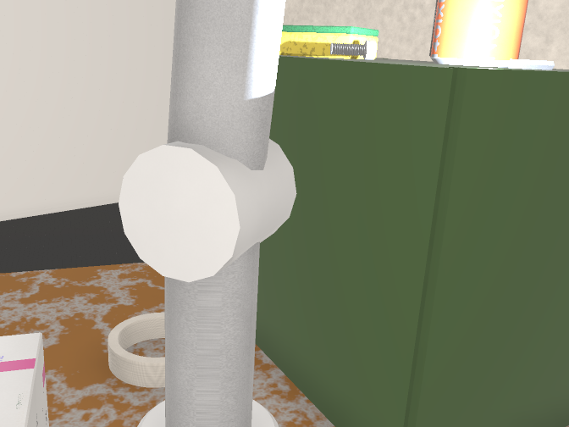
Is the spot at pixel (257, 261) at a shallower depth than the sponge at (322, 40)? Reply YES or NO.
YES
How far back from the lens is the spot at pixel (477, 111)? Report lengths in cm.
~31.0 cm
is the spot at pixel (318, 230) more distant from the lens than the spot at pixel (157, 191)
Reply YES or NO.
YES
